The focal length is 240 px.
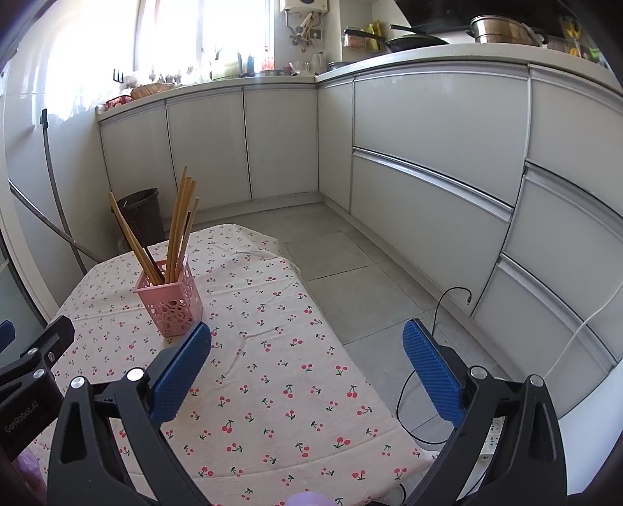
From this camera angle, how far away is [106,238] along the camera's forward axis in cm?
86.7

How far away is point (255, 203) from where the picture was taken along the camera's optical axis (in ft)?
4.389

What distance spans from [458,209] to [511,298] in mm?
266

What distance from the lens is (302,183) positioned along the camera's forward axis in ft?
4.493

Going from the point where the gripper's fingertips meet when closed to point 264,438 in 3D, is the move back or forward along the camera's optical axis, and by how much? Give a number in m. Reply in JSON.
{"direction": "forward", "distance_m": 0.075}

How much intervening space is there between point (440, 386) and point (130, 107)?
4.632 ft

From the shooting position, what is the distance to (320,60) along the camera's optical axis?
4.243ft

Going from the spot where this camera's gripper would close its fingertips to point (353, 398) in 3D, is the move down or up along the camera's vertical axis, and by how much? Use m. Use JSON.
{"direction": "down", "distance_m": 0.130}

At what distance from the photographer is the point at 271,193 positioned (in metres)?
1.337

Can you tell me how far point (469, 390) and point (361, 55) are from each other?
183.1 centimetres

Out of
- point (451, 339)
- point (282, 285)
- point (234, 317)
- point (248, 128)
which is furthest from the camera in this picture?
point (248, 128)

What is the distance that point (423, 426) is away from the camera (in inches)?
15.41

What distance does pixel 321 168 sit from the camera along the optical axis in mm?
1309

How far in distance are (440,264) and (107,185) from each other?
1.544 meters

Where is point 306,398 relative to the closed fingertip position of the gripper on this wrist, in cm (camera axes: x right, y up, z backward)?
(-0.2, -13.0, -11.9)

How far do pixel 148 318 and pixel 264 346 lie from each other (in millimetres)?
227

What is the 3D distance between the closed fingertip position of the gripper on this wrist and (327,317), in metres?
0.594

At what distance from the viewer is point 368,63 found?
2.062 ft

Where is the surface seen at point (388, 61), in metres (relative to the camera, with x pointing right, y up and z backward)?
(0.258, 0.625, -0.543)

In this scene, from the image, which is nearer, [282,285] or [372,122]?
[282,285]

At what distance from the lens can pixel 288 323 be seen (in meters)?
0.352

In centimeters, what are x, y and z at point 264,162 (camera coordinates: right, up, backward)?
(-23.1, 51.6, -122.1)

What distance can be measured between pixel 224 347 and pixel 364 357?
0.399m

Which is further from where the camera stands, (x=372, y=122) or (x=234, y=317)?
(x=372, y=122)

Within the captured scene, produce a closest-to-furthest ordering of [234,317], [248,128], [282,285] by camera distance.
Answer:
1. [234,317]
2. [282,285]
3. [248,128]

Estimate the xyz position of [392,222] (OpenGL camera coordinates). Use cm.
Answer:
(31.0, 12.7, -82.6)
